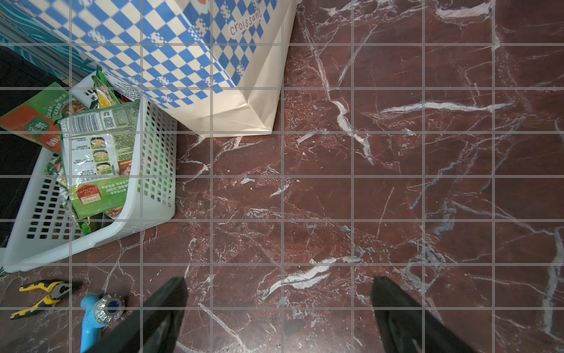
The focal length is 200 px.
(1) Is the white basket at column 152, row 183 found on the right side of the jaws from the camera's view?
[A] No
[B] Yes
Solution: A
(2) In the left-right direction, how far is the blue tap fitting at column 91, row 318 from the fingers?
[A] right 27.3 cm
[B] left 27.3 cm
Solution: B
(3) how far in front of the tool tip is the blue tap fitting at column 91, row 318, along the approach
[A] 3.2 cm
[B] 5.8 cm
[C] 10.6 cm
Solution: C
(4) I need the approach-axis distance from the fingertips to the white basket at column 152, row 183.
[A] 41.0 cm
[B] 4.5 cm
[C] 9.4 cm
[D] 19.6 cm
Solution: D
